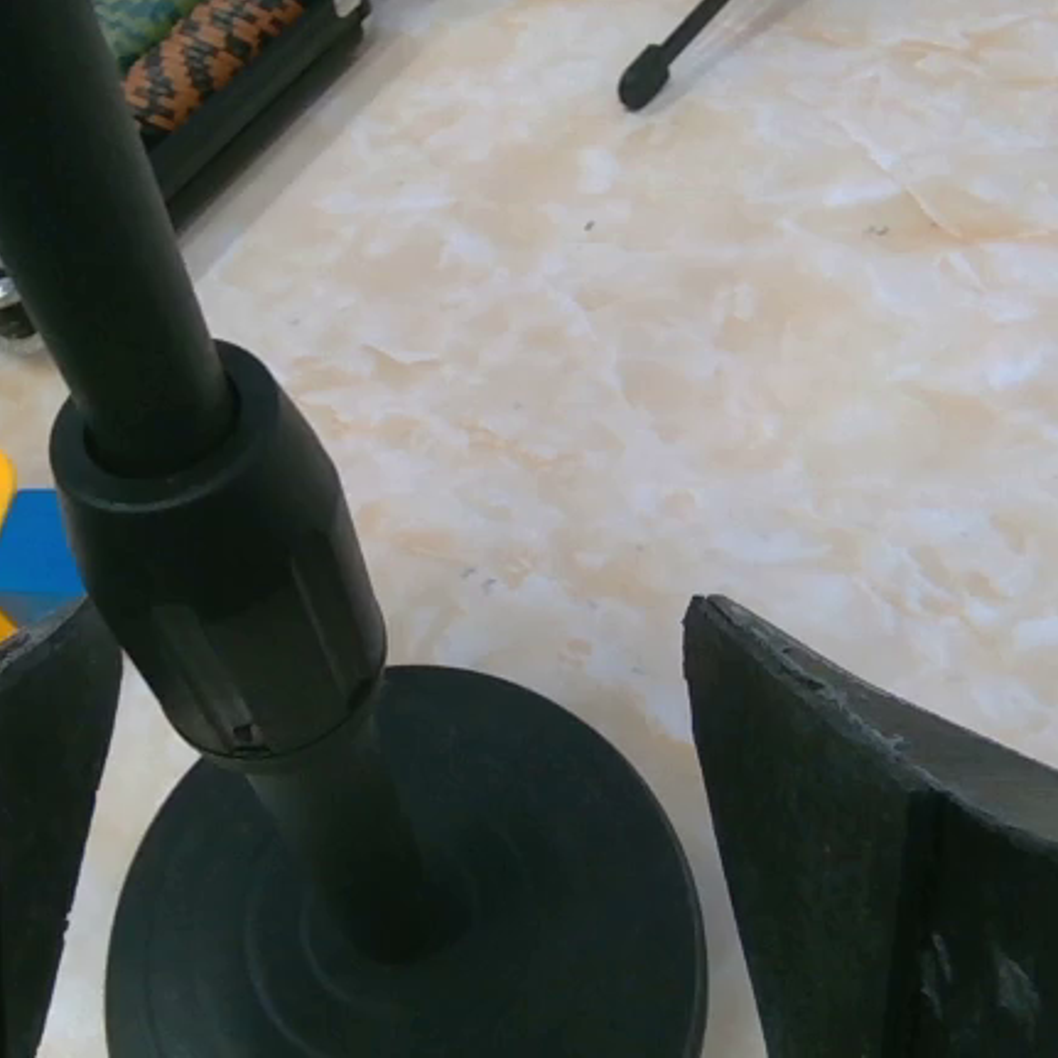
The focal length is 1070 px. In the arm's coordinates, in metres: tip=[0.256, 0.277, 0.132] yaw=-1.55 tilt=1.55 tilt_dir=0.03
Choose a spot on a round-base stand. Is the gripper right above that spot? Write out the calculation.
Round-base stand: pixel (408, 899)
Where the gripper would land: (471, 823)
Gap right in the picture ≈ -0.007 m
Gap up in the picture ≈ -0.022 m
Picture right, in the arm's axes = (cos(yaw), sin(yaw)) = (cos(-1.55), sin(-1.55)) = (0.021, -1.000)
Picture up, in the arm's axes = (-sin(yaw), cos(yaw)) = (1.000, 0.021)
Move = gap right × picture right + gap up × picture up = -0.007 × (0.021, -1.000) + (-0.022) × (1.000, 0.021) = (-0.022, 0.007) m
New position = tip + move = (0.256, 0.277) + (-0.022, 0.007) = (0.234, 0.284) m
Distance to move = √((-0.022)² + 0.007²) = 0.023 m
Lined up (within 0.02 m)? 0.023 ≥ 0.02, so no
